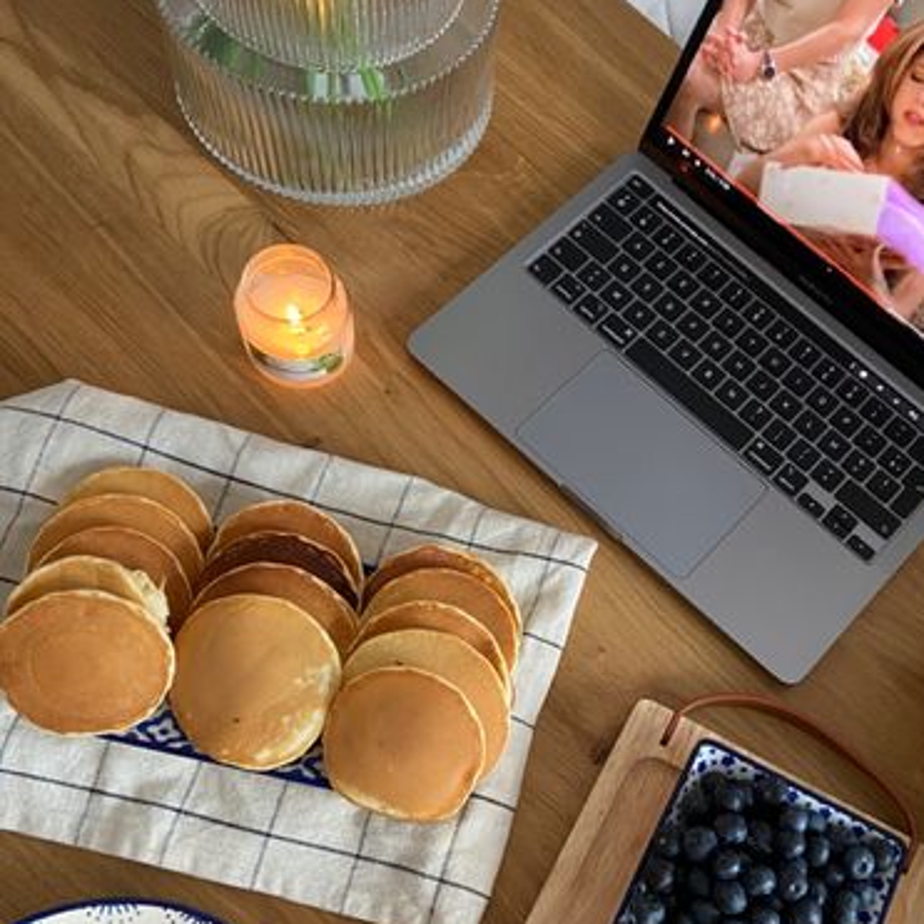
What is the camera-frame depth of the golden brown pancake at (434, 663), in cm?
88.4
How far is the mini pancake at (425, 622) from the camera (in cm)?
90.3
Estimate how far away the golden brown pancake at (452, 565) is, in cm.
95.1
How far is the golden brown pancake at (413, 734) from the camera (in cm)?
86.9
